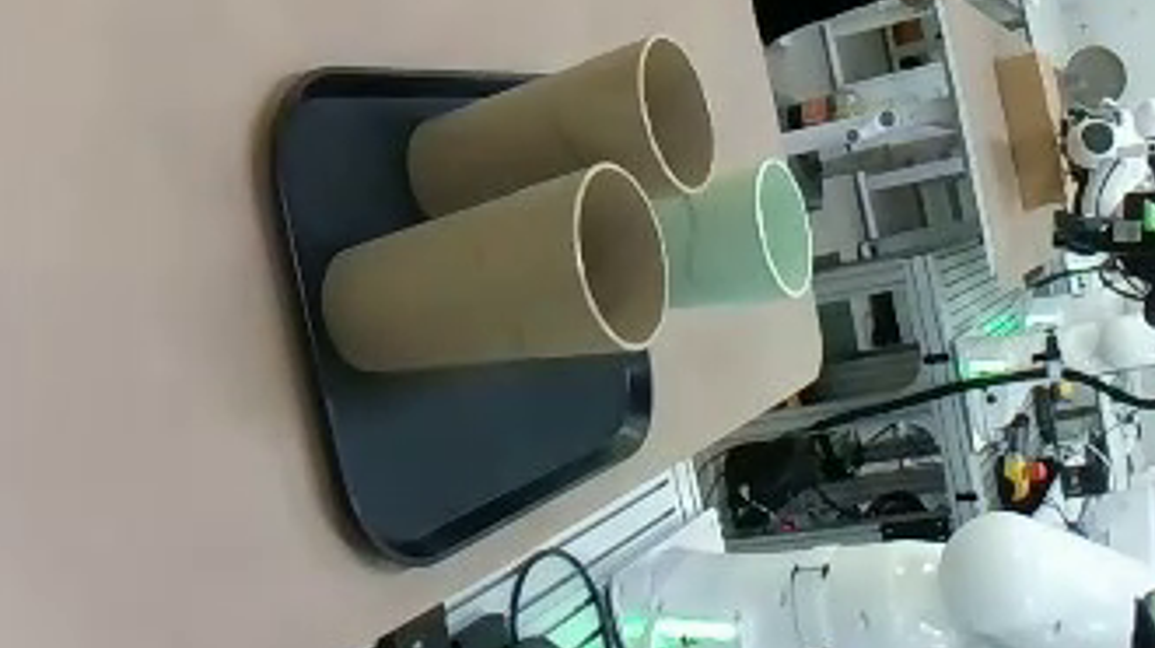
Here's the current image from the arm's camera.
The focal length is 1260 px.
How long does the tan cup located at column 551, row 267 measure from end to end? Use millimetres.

172 millimetres

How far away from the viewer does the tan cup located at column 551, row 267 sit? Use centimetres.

54.7 centimetres

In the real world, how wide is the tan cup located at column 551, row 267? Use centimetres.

7.1 centimetres

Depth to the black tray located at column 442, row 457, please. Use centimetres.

68.0 centimetres

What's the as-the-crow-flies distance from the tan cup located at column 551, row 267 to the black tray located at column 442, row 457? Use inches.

7.3 inches

